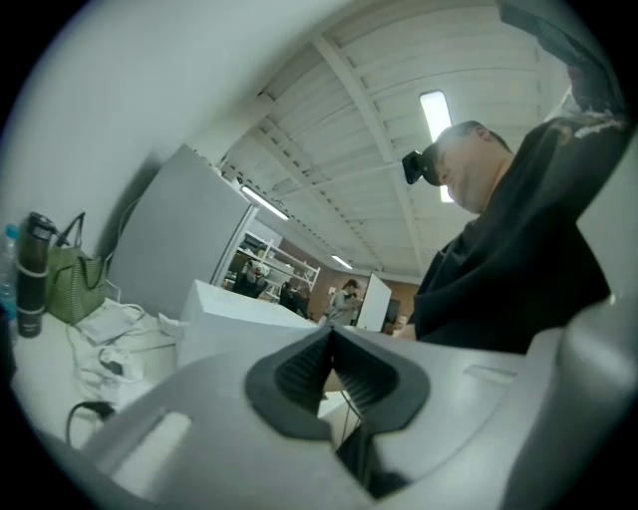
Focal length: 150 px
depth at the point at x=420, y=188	181 cm.
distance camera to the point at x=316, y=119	143 cm.
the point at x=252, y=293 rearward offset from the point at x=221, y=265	135 cm.
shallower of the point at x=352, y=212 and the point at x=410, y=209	The point at x=410, y=209.
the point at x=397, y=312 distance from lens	347 cm.
